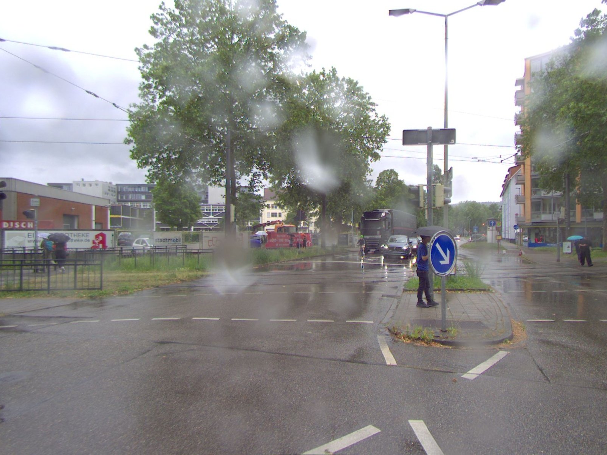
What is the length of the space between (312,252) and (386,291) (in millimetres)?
24328

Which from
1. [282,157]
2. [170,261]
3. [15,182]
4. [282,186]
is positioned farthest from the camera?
[282,186]

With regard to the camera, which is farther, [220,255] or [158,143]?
[158,143]

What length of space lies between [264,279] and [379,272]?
26.7ft

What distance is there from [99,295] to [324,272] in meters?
8.37

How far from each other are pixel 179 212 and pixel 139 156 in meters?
28.5

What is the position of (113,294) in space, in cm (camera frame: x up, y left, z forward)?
(-195, 570, 1134)

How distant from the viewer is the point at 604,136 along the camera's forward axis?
20.2 metres

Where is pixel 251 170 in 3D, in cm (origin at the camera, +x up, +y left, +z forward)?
(357, 338, 2440)

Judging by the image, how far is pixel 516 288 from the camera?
5366mm

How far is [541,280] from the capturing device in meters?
24.7

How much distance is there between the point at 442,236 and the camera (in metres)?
5.79

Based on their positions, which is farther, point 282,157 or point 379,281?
point 282,157

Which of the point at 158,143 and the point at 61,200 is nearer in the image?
the point at 158,143

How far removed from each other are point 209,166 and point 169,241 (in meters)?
6.20

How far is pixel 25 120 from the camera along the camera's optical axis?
17010 millimetres

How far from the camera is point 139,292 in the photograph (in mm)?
11828

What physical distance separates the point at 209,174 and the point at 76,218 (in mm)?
13930

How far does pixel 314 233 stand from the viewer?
1669 inches

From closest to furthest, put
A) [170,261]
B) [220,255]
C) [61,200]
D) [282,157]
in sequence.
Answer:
1. [170,261]
2. [220,255]
3. [282,157]
4. [61,200]

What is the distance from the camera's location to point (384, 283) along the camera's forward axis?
5.84 metres

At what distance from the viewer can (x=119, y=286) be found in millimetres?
11369

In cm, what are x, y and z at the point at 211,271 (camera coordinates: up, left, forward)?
(-182, 395, 1614)
